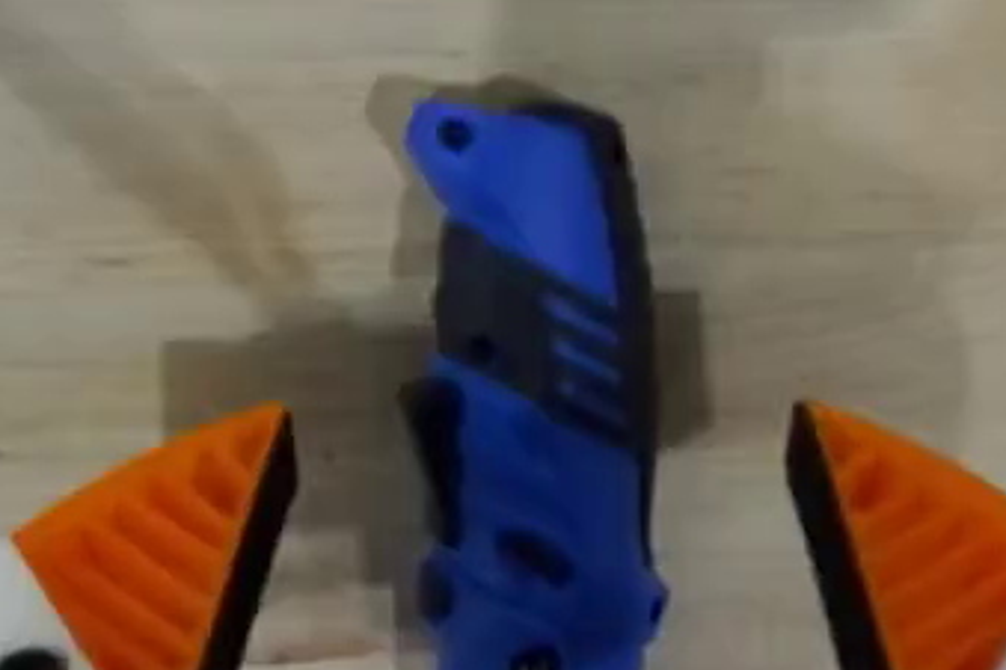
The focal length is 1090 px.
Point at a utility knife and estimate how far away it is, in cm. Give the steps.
Location: (538, 591)
Edge pixels: (430, 524), (649, 514)
Size in the image = √((649 - 430)² + (524 - 514)²) = 219 px
Physical size ≈ 4.6 cm
Depth = focal length · physical size / size in the image = 1090 · 4.6 / 219 = 22.9 cm
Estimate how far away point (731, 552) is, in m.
0.27
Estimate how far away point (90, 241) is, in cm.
23.3
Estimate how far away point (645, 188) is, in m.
0.25
